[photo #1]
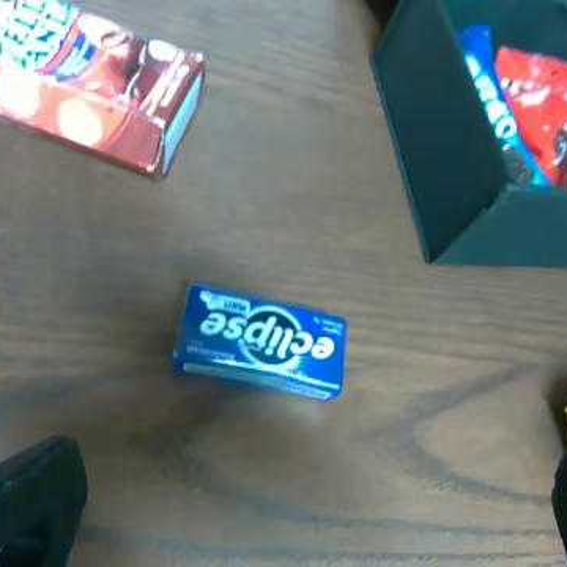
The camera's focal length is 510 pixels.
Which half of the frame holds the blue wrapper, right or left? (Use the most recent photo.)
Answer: right
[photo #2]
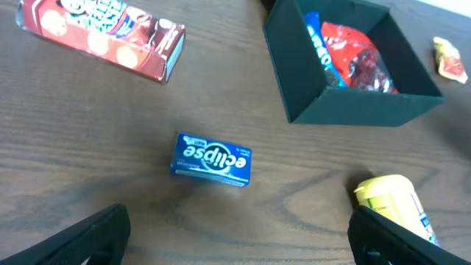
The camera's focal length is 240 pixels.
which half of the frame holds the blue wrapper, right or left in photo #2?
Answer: right
